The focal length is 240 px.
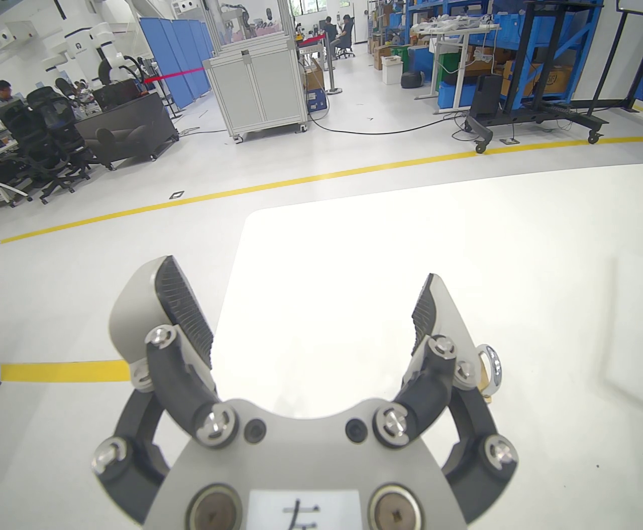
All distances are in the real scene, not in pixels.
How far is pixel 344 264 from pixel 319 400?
7.10 inches

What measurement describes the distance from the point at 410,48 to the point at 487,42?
5.871 feet

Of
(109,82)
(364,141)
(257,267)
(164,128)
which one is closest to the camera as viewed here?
(257,267)

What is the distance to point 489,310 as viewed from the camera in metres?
0.265

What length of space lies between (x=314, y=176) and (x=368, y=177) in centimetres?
44.1

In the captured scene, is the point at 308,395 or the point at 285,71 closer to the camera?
the point at 308,395

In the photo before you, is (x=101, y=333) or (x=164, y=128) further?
(x=164, y=128)

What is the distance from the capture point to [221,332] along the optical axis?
1.009ft

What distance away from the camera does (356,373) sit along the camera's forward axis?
0.810ft

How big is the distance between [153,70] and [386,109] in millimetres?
5001

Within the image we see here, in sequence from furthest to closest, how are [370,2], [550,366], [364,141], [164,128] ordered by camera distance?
1. [370,2]
2. [164,128]
3. [364,141]
4. [550,366]

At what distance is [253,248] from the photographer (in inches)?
15.94

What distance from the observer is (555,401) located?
196 mm

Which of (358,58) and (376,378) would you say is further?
(358,58)

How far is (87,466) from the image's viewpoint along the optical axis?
78.5cm

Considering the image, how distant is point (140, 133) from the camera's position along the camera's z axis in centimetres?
282.9

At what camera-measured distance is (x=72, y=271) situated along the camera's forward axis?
163.8 centimetres

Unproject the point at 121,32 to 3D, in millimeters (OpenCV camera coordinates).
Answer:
(-3765, -4558, 4186)

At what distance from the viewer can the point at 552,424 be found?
186 millimetres

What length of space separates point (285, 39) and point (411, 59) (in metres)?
2.417

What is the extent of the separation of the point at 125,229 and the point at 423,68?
4396 millimetres

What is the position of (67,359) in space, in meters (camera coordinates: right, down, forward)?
(-1.236, 0.474, 1.123)

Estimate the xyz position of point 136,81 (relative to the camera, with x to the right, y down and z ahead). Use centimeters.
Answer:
(-255.6, -266.2, 325.3)
